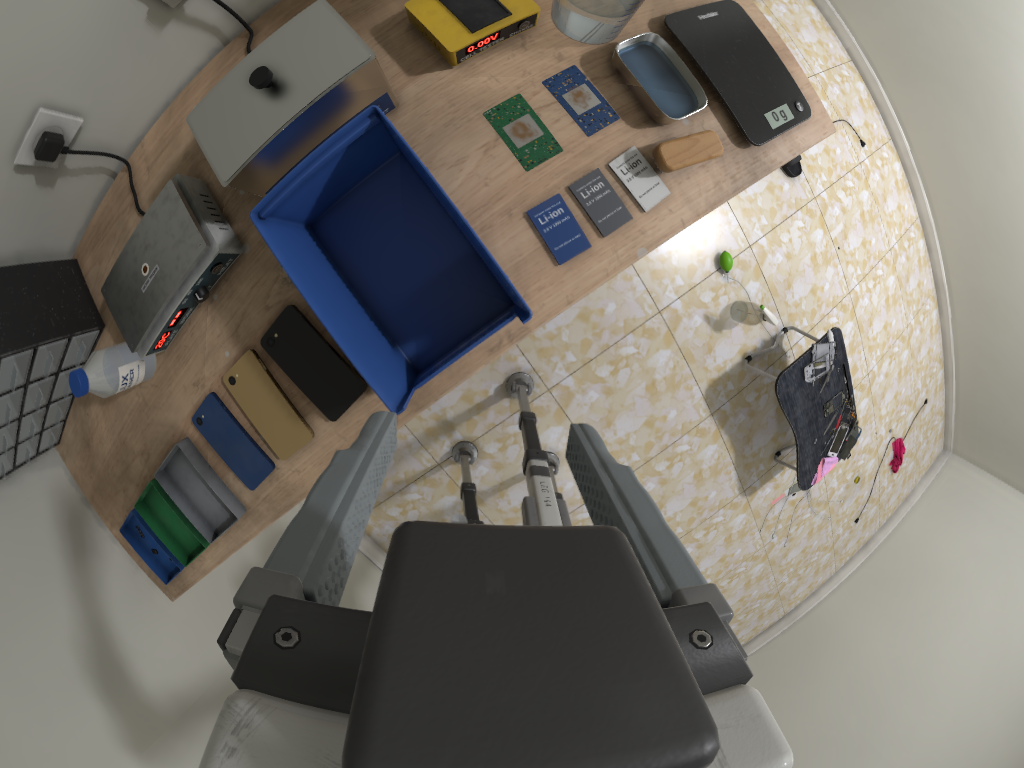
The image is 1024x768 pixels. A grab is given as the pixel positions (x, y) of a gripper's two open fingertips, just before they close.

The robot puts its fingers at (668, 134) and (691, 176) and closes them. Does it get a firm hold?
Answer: Yes

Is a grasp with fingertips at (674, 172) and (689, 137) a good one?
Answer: No

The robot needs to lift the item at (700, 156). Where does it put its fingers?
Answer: [[672, 134], [691, 175]]

